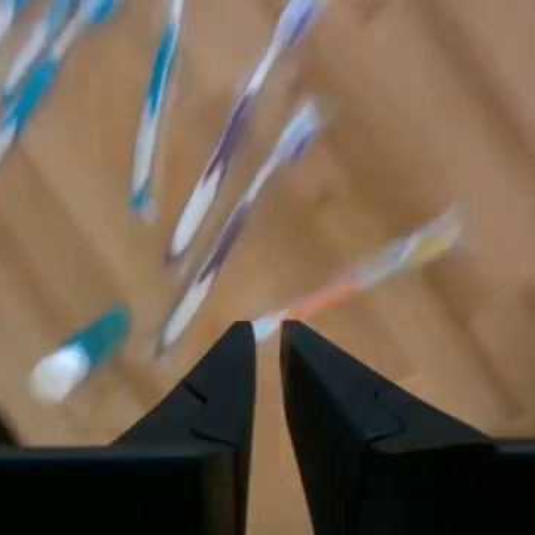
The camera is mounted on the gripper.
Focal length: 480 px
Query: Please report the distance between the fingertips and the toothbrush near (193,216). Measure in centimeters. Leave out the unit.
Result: 22.9
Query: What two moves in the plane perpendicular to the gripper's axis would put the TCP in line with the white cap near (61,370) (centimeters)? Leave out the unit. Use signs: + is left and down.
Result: 10.5, 9.7
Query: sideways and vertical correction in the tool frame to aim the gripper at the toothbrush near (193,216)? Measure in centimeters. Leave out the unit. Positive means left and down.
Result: 3.5, 3.1
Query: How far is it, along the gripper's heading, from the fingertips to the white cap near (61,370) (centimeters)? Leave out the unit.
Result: 13.6
